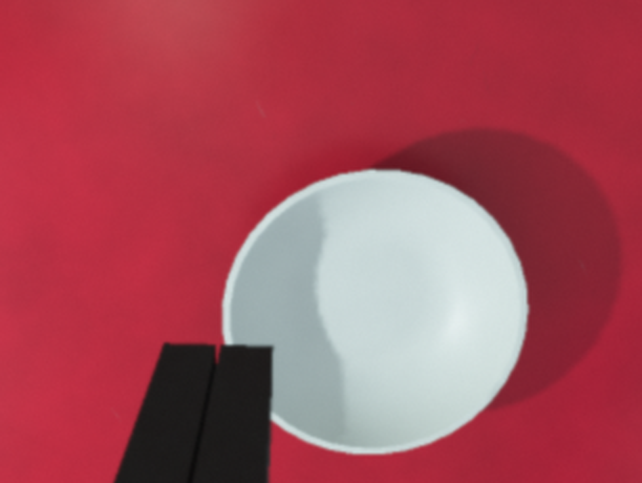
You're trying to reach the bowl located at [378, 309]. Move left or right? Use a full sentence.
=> In this image, the bowl located at [378, 309] sits on the gripper's right.
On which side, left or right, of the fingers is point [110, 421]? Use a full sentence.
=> With the gripper as reference, point [110, 421] sits to the left.
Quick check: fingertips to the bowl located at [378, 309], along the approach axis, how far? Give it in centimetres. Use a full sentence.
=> In the gripper's forward direction, the gap from the tips to the bowl located at [378, 309] measures 26.0 cm.
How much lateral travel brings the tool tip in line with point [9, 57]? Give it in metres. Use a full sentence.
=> Centering the tool tip on point [9, 57] calls for a sideways translation of 0.113 m to the left.
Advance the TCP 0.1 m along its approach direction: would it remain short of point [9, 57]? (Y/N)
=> Y
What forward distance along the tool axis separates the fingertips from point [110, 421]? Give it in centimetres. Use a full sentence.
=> The approach depth from the fingertips to point [110, 421] is about 26.3 cm.
